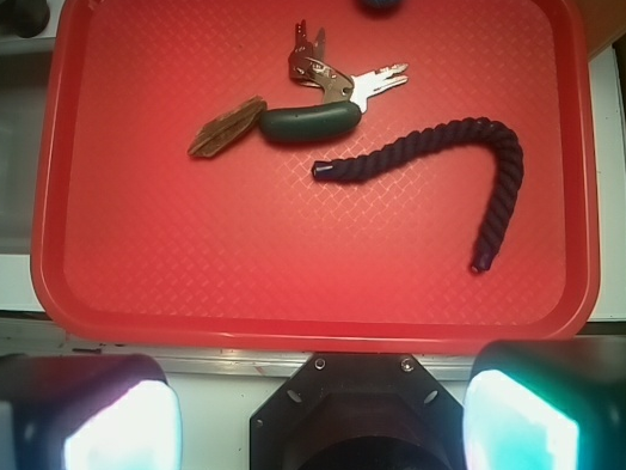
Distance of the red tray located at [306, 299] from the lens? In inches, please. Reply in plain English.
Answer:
Looking through the camera, the red tray located at [306, 299] is about 11.4 inches away.
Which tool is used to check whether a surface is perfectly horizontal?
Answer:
A spirit level
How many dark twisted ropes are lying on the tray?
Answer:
One rope
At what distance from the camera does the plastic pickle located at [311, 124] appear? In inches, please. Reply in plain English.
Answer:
The camera depth at the plastic pickle located at [311, 124] is 11.1 inches.
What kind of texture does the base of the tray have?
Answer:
A fine raised crosshatch texture
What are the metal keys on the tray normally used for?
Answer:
They are normally used for opening and closing locks.
